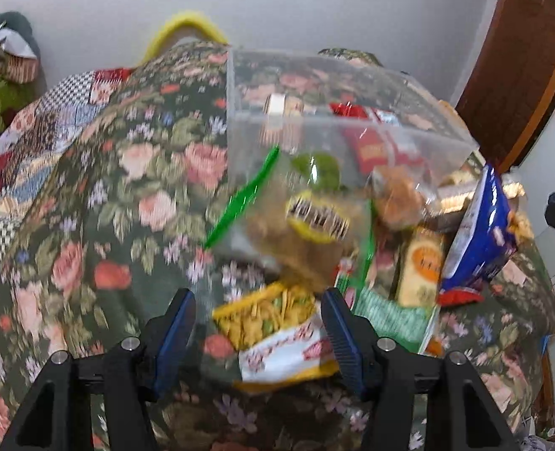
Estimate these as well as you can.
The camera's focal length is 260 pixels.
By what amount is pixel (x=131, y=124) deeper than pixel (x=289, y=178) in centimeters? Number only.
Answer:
9.1
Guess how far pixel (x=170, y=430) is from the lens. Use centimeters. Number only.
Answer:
10.7
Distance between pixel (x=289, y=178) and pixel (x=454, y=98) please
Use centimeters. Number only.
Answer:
241.3
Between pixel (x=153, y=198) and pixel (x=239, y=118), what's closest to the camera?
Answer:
pixel (x=239, y=118)
